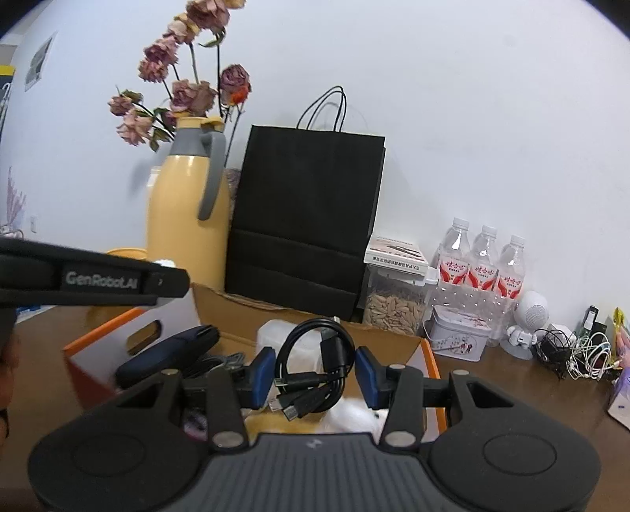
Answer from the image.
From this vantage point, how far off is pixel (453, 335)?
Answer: Around 44.1 cm.
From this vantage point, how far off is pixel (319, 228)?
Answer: Around 48.2 cm.
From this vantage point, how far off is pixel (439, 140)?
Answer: Around 48.7 cm.
